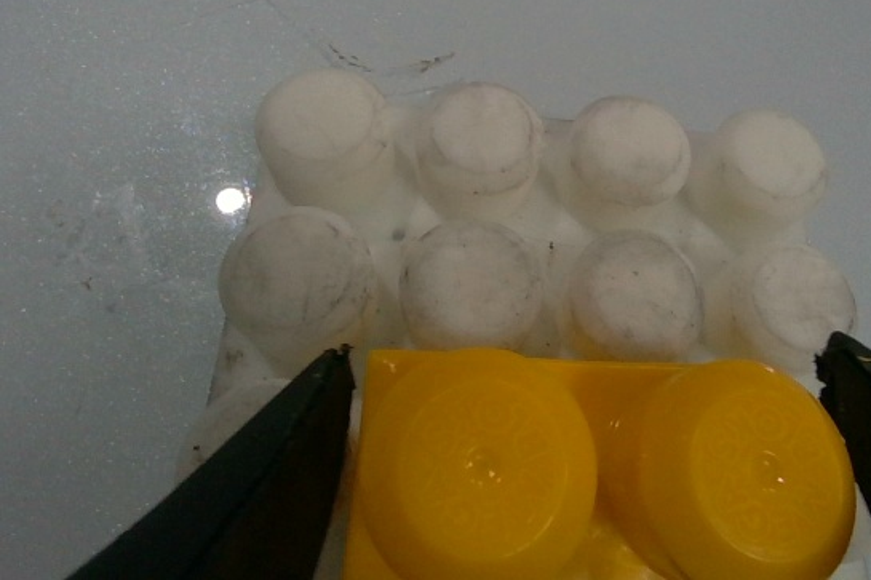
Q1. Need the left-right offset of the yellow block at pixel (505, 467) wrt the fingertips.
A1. 10 mm to the left

